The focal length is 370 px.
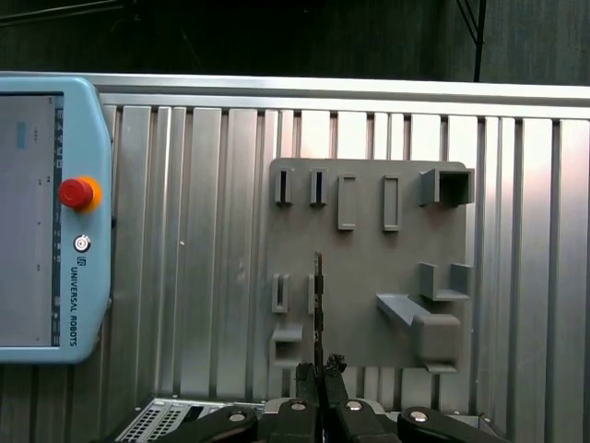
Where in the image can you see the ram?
[318,295]

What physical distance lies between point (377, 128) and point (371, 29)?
1.00 meters

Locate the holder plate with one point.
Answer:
(369, 278)

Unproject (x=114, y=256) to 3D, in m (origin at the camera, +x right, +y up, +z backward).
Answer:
(-0.196, -0.032, -0.398)

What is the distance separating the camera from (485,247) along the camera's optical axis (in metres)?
0.39

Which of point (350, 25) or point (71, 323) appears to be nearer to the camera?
point (71, 323)

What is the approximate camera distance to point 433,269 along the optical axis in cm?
34.7

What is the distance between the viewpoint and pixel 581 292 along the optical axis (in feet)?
1.25

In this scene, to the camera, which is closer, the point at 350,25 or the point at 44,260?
the point at 44,260

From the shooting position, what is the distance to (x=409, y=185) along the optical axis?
1.256ft

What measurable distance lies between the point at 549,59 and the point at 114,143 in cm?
140.7

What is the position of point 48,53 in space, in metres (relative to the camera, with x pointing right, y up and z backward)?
(-0.838, 0.589, -1.235)

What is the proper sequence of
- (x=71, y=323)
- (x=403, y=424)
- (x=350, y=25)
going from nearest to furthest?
(x=403, y=424)
(x=71, y=323)
(x=350, y=25)

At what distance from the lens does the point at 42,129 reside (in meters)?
0.37

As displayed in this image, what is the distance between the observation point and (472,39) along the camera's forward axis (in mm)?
1203

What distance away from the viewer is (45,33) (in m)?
1.23

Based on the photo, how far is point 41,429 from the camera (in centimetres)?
39.5

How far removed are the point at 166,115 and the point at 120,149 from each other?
0.206 feet

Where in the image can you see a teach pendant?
(41,212)

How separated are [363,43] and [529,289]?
1.07 m
